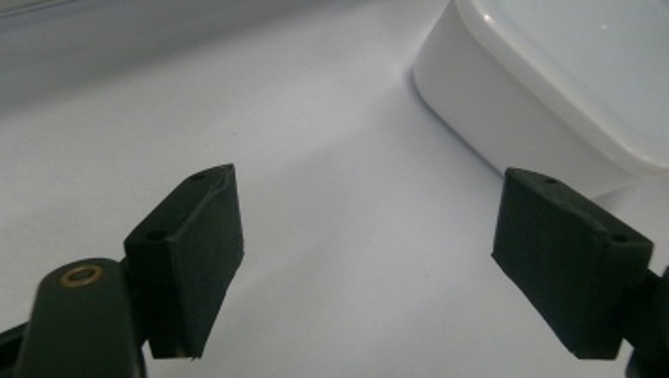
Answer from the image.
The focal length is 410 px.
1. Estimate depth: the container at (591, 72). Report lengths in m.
0.169 metres
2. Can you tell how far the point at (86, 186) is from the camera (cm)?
15.7 centimetres
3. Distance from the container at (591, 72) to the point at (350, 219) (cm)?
11.9 centimetres
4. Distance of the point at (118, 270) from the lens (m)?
0.068 metres
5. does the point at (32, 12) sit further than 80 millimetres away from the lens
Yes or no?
yes
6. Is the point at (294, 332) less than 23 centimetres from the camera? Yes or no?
yes
